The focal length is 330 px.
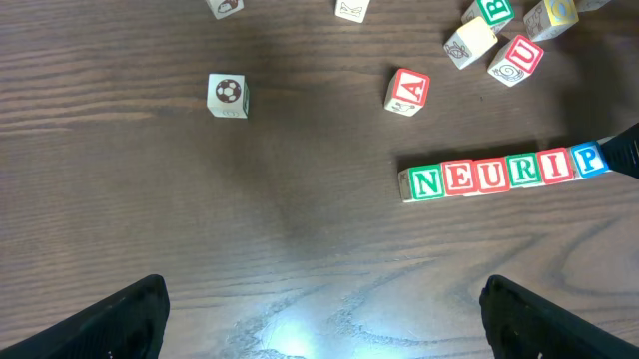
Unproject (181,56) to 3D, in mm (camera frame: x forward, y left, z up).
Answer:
(306, 134, 117)

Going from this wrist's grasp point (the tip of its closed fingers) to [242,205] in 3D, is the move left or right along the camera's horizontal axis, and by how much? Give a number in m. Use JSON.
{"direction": "left", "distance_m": 0.072}

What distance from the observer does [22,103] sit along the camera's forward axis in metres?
0.290

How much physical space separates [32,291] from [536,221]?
1.508 feet

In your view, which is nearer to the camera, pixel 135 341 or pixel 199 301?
pixel 135 341

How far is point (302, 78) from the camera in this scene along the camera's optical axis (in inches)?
12.27

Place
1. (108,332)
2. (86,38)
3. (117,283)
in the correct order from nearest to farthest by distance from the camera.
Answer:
(108,332) → (117,283) → (86,38)

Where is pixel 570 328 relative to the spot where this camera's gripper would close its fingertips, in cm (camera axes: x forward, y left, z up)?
(-3.3, -4.9, 0.5)

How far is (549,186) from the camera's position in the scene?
31.9cm

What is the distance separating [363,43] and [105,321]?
12.31 inches

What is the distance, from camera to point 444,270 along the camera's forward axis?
0.301 meters

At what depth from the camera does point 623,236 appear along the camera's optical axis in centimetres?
31.8

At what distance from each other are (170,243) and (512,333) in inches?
10.86

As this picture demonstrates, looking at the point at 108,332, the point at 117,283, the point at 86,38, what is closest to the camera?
the point at 108,332

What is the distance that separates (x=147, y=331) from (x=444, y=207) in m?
0.275

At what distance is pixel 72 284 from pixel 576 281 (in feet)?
1.512

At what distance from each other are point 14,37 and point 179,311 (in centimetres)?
29.4

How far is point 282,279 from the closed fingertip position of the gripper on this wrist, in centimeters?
20.4

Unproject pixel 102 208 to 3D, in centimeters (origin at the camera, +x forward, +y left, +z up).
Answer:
(28.4, 19.5, -2.6)

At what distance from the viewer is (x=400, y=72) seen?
0.286 meters

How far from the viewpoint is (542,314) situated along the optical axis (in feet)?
0.224

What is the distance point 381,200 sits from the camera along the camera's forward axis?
0.996ft

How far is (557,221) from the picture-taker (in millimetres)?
315

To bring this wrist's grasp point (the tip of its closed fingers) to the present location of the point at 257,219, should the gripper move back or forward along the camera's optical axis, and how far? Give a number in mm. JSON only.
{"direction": "forward", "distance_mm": 198}

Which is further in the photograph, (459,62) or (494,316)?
(459,62)

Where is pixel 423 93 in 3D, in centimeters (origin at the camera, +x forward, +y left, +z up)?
(28.5, -8.9, 7.6)

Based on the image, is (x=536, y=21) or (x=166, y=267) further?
(x=536, y=21)
